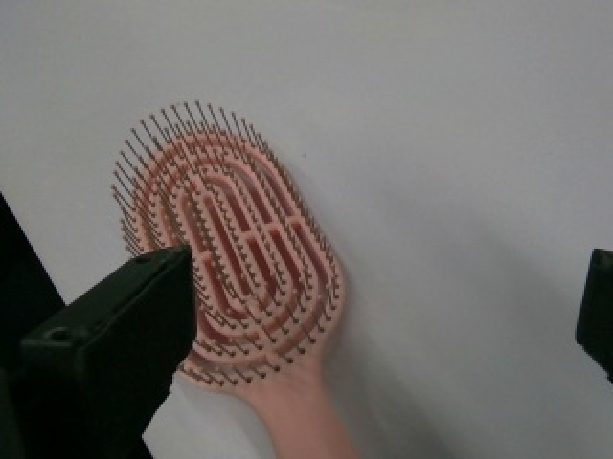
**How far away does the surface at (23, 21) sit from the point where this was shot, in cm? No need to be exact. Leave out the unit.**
29

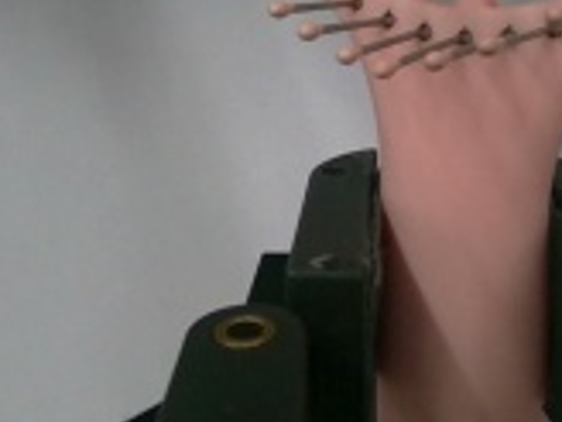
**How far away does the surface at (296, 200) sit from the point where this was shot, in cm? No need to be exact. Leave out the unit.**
18

